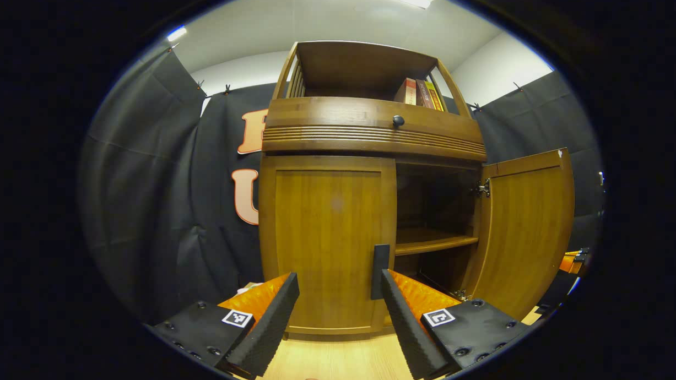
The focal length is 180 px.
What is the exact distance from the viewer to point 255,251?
883 mm

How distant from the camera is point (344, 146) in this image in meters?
0.344

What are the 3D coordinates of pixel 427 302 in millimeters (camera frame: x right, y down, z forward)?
(57, 80, 79)

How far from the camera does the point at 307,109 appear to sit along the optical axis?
35.7 centimetres

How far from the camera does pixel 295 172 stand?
34.5 centimetres

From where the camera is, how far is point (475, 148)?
0.359 m

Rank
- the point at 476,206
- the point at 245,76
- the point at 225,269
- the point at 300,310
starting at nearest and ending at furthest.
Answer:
the point at 300,310, the point at 476,206, the point at 225,269, the point at 245,76

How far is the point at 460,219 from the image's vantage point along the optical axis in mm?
466

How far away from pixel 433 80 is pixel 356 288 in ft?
3.169

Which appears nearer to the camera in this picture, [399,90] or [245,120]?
[399,90]

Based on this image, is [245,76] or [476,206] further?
[245,76]

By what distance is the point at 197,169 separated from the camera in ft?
2.488

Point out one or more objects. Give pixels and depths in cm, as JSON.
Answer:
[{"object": "dark vertical handle", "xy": [379, 265], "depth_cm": 30.9}, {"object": "wooden shoe cabinet", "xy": [372, 131], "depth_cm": 35.4}]

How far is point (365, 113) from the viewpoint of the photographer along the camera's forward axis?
36.1cm

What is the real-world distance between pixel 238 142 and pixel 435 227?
112.7 centimetres

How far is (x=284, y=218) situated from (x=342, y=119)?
0.268m

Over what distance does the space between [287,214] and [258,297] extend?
0.254 metres

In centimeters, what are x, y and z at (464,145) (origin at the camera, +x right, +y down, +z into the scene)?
(33.1, -13.6, 36.1)
